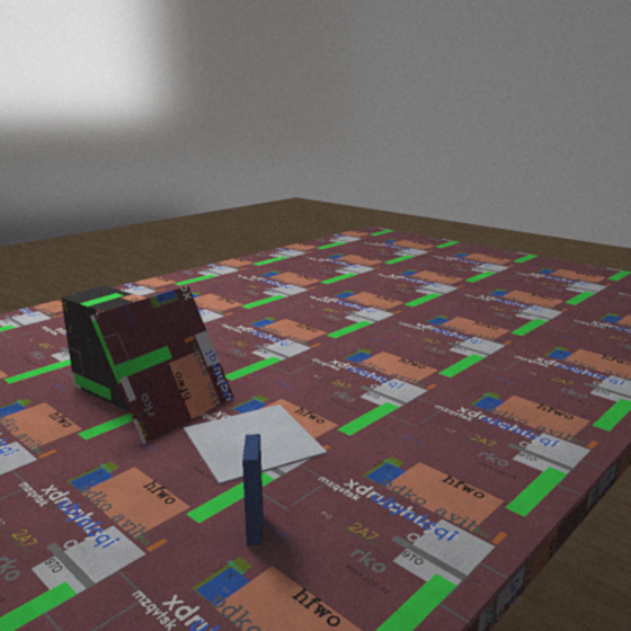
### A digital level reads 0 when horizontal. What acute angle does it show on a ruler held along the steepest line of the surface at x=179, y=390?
62 deg

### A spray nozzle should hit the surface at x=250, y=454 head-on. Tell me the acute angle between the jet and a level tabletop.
88 deg

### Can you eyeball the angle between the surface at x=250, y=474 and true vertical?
0 deg

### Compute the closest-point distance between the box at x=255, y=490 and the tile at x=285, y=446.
2.0 inches

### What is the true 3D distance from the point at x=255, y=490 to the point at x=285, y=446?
5.6 inches

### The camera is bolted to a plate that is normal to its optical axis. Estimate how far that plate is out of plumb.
20 deg

